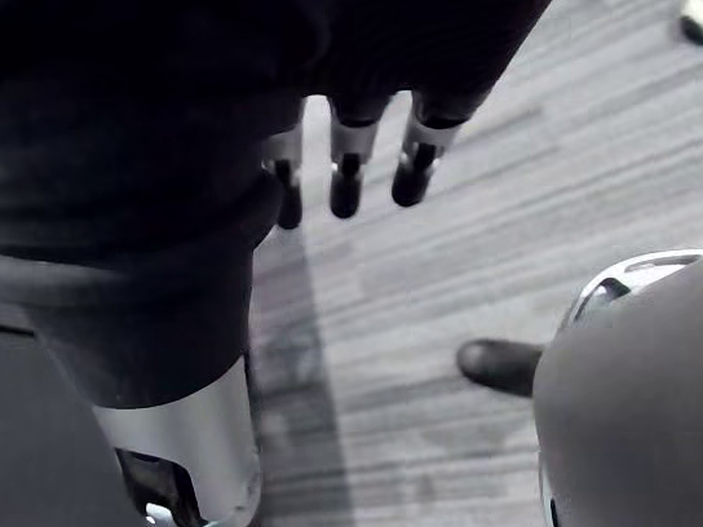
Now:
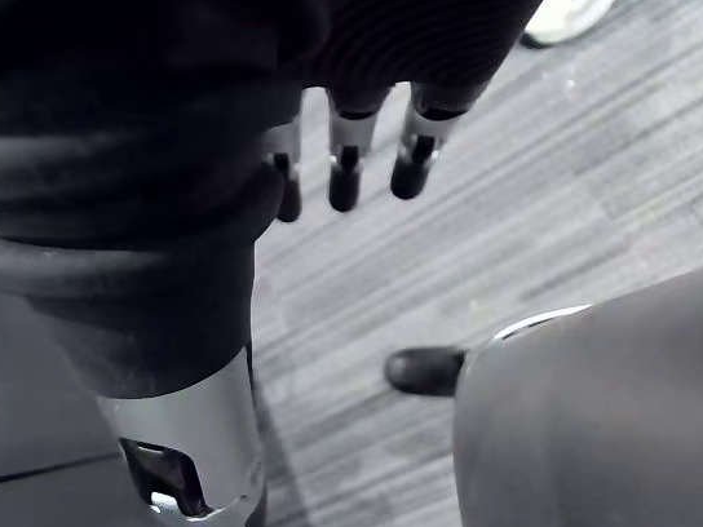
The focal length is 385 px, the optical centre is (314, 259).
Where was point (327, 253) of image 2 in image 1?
[419, 227]
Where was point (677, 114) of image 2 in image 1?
out of view
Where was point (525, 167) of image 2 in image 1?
[666, 170]
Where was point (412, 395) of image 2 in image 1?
[483, 387]
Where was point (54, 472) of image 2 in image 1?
hidden
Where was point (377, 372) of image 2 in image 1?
[449, 356]
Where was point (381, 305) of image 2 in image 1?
[468, 289]
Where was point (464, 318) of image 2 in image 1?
[560, 320]
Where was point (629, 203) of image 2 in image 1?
out of view
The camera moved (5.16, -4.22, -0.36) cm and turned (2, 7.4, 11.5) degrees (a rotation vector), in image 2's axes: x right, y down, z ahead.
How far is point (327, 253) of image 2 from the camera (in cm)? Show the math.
Same point in image 1: (419, 227)
Lens distortion: small
Corrected for the turn = (419, 227) rotated by (-2, -7.4, -11.5) degrees = (360, 226)
Parallax in x = 360 − 327 = 33 px
Pixels from centre = 360 − 314 = 46 px
Depth = (focal length × move right − pixels from centre × move ahead) ÷ parallax = (385 × 5.16 − 46 × (-0.36)) ÷ 33 = (1986.6 − (-16.56)) ÷ 33 = 2003.16 ÷ 33 = 60.7 cm
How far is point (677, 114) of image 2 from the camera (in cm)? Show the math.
Same point in image 1: out of view, so can't triangulate
Estimated depth ≈ 46.7 cm
